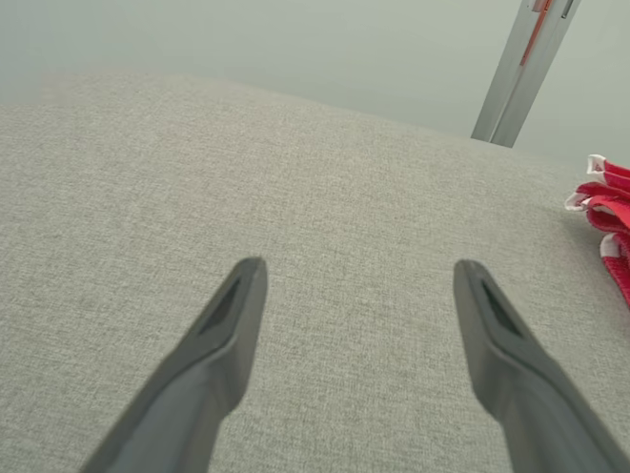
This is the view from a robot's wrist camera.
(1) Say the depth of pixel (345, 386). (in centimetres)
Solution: 20.7 cm
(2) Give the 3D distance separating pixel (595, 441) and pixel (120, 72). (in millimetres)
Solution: 497 mm
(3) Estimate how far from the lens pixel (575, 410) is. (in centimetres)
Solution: 6.5 cm
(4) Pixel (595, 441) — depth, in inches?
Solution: 2.4 in
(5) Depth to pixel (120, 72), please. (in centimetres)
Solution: 46.3 cm
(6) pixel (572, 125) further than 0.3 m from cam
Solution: yes
